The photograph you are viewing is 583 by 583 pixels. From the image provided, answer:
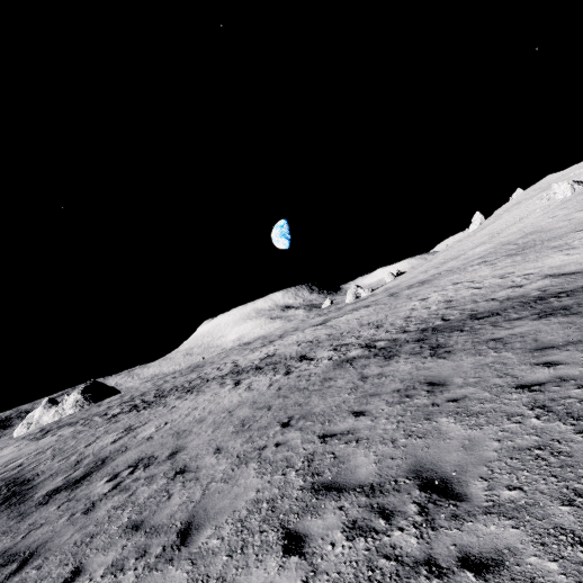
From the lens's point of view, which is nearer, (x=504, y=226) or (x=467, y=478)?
(x=467, y=478)

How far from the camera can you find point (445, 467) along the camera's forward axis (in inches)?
197

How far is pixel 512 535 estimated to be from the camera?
3463 mm

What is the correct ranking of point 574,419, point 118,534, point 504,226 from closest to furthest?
point 574,419 < point 118,534 < point 504,226

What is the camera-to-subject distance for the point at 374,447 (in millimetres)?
6514

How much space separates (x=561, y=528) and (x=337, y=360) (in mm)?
13804

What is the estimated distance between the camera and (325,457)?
6929 millimetres

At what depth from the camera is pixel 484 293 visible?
19.4 m

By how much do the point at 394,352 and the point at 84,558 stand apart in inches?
415

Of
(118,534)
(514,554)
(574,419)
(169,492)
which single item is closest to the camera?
(514,554)

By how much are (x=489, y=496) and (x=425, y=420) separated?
2.67 metres

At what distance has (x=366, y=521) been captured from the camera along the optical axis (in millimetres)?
4586

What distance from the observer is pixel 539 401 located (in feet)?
18.7

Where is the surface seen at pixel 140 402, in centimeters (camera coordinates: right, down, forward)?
(-1481, 1092, 3763)

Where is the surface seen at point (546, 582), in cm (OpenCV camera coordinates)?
(204, 231, 290)

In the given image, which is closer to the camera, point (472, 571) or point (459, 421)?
point (472, 571)

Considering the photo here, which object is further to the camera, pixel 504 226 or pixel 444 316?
pixel 504 226

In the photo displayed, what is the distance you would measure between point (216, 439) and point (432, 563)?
8838 millimetres

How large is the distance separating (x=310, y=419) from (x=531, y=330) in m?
6.57

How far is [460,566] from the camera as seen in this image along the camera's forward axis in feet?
11.1

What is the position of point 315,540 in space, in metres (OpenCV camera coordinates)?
(0.32, 3.06, 4.64)

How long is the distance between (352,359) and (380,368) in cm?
368

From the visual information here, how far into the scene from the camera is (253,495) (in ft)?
21.6
